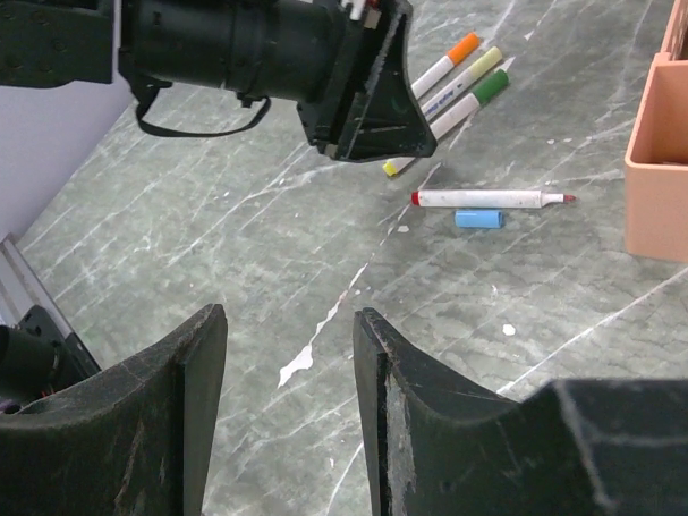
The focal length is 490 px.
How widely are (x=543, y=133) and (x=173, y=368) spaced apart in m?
0.347

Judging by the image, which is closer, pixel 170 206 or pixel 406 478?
pixel 406 478

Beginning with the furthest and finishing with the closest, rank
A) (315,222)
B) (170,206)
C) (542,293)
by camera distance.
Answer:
(170,206) > (315,222) > (542,293)

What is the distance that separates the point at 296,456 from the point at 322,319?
10.0cm

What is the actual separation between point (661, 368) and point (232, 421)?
0.278 m

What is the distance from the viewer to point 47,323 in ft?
1.685

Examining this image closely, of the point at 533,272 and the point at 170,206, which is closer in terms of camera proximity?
the point at 533,272

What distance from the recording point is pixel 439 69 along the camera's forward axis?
17.13 inches

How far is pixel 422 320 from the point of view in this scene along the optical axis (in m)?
0.341

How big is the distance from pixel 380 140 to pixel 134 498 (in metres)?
0.290

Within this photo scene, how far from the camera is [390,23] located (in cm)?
27.2

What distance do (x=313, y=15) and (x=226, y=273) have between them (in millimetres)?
247

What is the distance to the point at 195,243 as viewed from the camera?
48.4 cm

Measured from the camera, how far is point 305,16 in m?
0.269

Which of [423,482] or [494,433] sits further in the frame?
[423,482]

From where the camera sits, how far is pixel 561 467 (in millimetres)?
38

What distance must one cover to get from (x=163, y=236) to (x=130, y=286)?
6.2 centimetres

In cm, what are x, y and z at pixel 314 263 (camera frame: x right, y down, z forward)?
(-2.5, 0.5, 40.5)

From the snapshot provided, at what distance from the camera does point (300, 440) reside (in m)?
0.337

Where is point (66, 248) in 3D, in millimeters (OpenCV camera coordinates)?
(-348, -11, 589)

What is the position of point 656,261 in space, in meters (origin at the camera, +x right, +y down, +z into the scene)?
(0.181, 0.002, 0.296)

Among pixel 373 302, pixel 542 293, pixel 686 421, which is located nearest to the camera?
pixel 686 421

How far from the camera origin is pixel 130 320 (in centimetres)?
47.2
